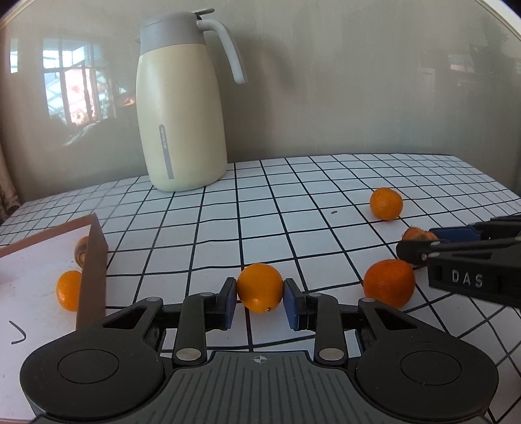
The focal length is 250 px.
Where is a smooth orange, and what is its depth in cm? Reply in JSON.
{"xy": [259, 288], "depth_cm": 14.2}
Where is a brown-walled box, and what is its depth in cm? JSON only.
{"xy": [92, 270], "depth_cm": 16.9}
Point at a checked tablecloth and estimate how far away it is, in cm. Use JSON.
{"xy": [293, 208], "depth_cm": 29.4}
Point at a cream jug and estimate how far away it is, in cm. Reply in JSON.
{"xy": [181, 108], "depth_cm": 29.2}
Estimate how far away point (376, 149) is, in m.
0.499
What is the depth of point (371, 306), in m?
0.088
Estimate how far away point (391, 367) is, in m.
0.051
